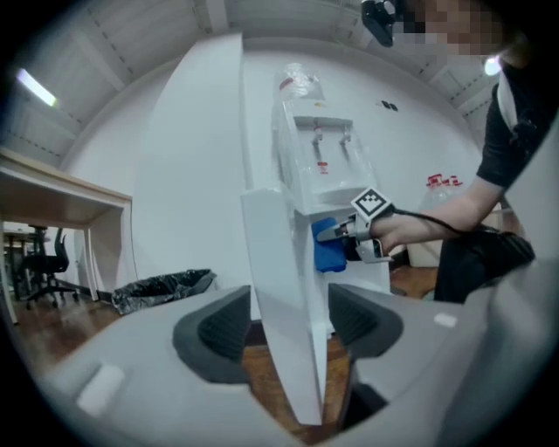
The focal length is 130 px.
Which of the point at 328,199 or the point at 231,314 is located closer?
the point at 231,314

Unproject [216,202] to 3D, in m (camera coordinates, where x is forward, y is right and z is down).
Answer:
(0.394, -0.214, -0.067)

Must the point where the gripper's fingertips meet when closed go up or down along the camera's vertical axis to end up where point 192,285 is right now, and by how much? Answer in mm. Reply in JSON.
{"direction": "down", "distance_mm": 137}

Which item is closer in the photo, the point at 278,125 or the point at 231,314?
the point at 231,314

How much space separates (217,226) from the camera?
382 mm

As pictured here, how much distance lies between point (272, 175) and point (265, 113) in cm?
45.8

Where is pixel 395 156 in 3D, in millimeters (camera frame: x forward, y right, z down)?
(749, 843, -497)

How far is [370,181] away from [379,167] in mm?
507

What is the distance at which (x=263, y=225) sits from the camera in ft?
0.294

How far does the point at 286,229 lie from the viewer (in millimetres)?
88

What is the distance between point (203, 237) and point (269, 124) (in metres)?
0.728

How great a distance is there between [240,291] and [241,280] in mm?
328

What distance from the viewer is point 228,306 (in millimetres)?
60

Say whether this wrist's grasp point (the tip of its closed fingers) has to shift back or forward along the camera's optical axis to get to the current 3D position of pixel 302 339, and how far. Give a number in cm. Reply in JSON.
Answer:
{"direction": "back", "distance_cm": 2.5}

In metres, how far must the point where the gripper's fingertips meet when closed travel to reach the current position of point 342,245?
0.245

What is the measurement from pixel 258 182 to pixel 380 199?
0.534 m

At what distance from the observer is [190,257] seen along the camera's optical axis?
1.165 feet

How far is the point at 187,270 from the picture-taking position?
34.2cm

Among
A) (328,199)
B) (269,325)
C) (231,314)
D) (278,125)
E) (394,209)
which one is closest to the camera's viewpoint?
(231,314)

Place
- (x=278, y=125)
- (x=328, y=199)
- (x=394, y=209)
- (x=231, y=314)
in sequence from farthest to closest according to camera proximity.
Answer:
1. (x=278, y=125)
2. (x=328, y=199)
3. (x=394, y=209)
4. (x=231, y=314)

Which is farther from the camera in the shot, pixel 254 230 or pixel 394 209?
pixel 394 209

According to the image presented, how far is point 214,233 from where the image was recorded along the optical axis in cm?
37.8

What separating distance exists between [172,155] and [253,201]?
586 mm

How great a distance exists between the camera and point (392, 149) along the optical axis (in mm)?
756

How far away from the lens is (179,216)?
1.220ft

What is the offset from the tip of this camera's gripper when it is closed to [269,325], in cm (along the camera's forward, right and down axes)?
(-2.0, -1.9, 2.9)

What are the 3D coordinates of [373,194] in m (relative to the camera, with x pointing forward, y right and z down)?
(0.263, 0.206, -0.065)
